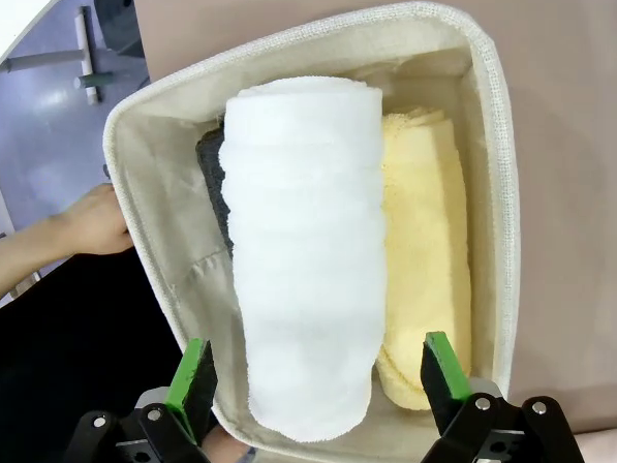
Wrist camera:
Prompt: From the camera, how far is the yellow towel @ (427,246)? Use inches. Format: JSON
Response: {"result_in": 8}

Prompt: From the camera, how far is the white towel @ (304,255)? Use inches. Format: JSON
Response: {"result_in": 6}

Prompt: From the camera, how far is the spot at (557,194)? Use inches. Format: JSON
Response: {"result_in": 9}

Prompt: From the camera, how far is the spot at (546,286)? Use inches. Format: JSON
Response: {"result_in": 10}

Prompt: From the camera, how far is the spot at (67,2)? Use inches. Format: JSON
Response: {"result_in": 47}

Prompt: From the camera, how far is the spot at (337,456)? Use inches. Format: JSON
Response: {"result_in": 9}

